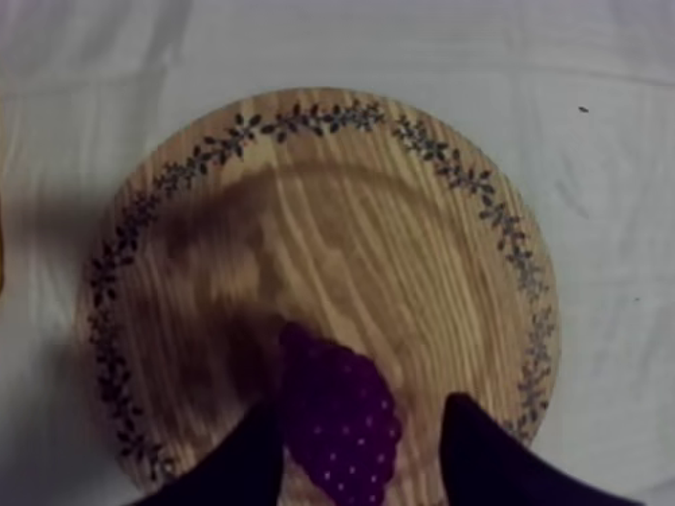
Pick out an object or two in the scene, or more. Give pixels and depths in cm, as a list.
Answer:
- grapes (337, 416): 30.2 cm
- board (344, 229): 36.3 cm

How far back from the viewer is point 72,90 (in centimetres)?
34.2

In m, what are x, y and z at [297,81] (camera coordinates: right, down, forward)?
(-0.030, -0.126, 0.369)

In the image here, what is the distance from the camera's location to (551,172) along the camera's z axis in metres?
0.38

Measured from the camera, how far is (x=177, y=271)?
0.34m

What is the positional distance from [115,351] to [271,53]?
243 mm

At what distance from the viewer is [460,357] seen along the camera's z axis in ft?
1.18

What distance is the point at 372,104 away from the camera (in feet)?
1.23

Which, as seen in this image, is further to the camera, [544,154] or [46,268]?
[544,154]

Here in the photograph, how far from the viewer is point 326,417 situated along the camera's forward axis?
0.992 feet

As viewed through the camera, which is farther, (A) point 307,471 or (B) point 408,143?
(B) point 408,143

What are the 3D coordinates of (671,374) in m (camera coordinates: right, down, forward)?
(0.294, 0.107, 0.382)

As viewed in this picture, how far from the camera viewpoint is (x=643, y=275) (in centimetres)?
38.5

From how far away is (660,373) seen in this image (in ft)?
1.25

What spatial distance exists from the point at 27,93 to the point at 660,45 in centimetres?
56.9

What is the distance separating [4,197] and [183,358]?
183 millimetres

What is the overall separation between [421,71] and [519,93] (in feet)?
0.27
